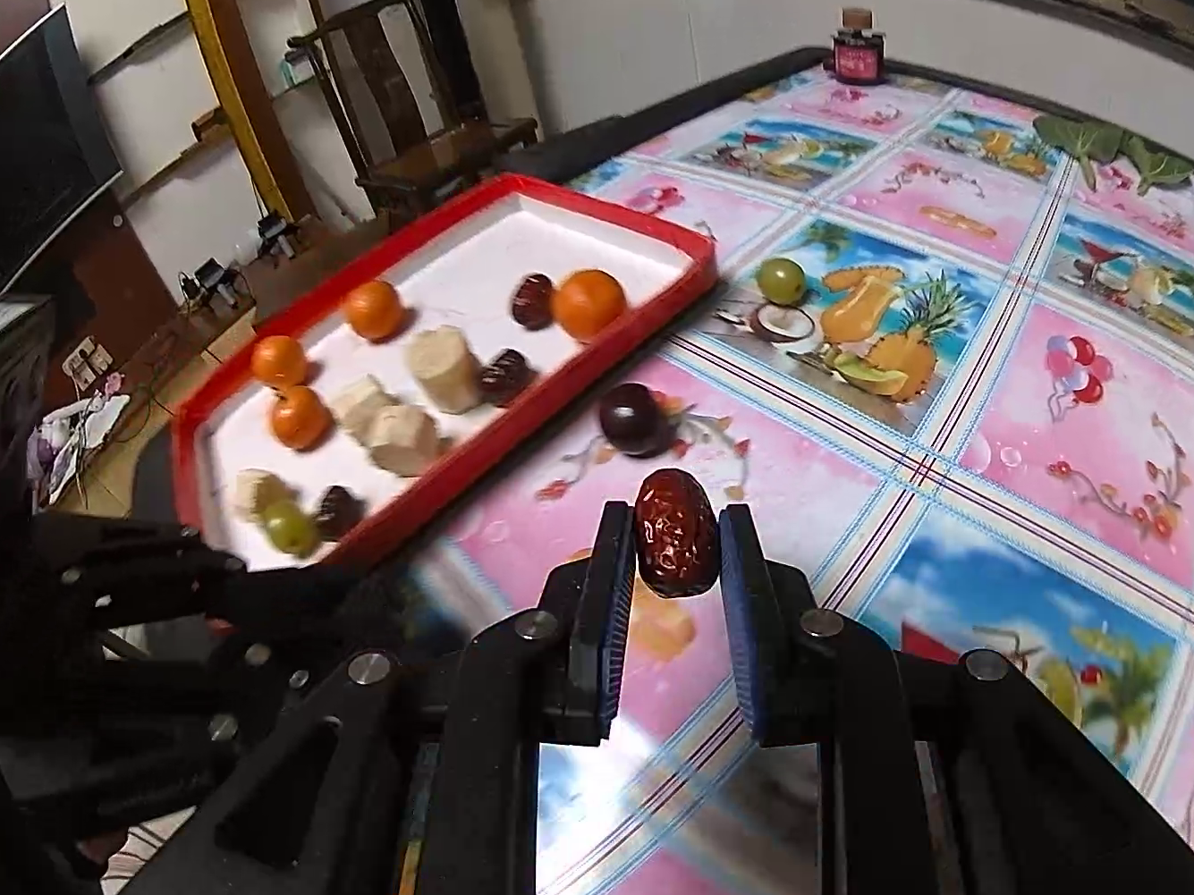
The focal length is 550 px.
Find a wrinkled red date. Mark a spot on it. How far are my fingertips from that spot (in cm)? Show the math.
Where the fingertips would meet: pixel (677, 529), depth ≈ 12.9 cm
Wrinkled red date: pixel (680, 555), depth ≈ 11.3 cm
Forward = object depth - fingertip depth = 11.3 - 12.9 = -1.6 cm
Right of the fingertips ≈ 0.1 cm
Down from the fingertips ≈ 0.1 cm
Distance = √(forward² + right² + down²) = √((-1.6)² + 0.1² + 0.1²) = 1.6 cm
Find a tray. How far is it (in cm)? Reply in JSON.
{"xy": [456, 265], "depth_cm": 35.0}
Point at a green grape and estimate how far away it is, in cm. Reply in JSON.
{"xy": [779, 277], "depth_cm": 27.1}
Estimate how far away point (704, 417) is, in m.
0.235
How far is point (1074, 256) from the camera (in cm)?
28.1
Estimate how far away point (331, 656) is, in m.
0.115
